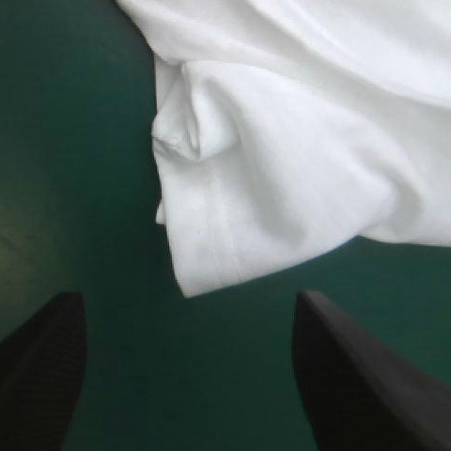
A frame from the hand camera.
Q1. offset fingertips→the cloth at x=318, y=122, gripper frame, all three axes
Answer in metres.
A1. right 0.051; up 0.036; forward 0.082

